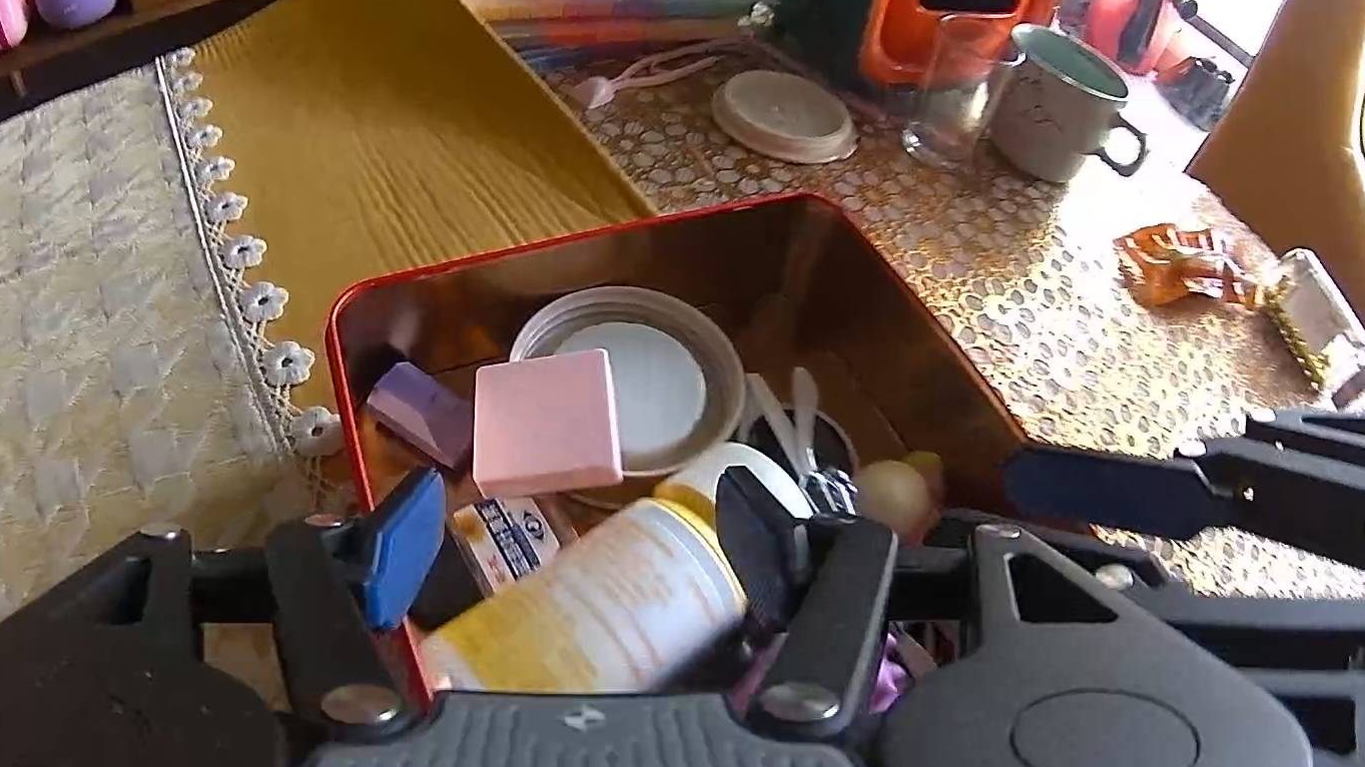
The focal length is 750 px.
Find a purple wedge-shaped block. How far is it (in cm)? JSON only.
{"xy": [420, 409], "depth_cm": 23.7}
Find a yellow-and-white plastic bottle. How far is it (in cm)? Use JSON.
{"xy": [598, 614], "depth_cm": 15.8}
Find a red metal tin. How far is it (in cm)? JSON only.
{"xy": [856, 321], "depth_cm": 26.3}
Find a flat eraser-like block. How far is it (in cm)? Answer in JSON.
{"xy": [548, 426], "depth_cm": 21.8}
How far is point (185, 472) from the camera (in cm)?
23.6
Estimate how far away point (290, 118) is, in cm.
38.3
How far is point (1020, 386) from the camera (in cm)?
29.3
